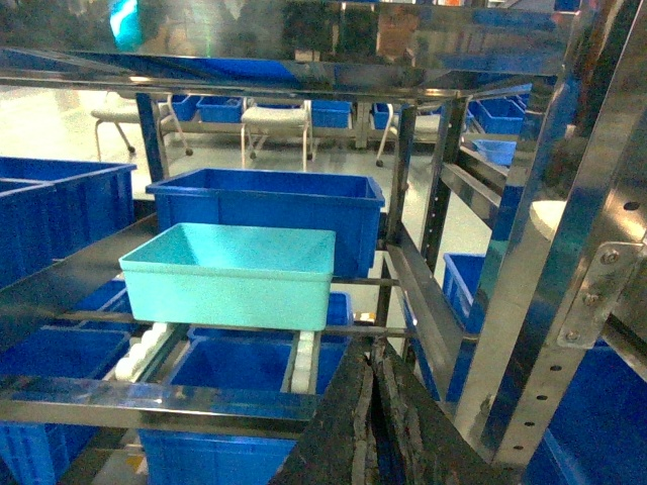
<question>How far away does point [405, 271] sit from the point where this was shot (centimetres)?</question>
<answer>Looking through the camera, point [405, 271] is about 87.0 centimeters away.</answer>
<question>Do you think point [560, 46] or point [160, 450] is closer to the camera?</question>
<answer>Between point [160, 450] and point [560, 46], the nearer to the camera turns out to be point [560, 46].</answer>
<question>Looking at this photo, what's the depth of point [398, 278] (centimetres)?</question>
<answer>Relative to the camera, point [398, 278] sits at a depth of 88.8 centimeters.</answer>
<question>How much further from the camera does point [258, 457] appear to be than point [142, 351] (centimetres)?</question>
<answer>Subtracting the depth of point [142, 351] from that of point [258, 457] gives 16.1 centimeters.</answer>
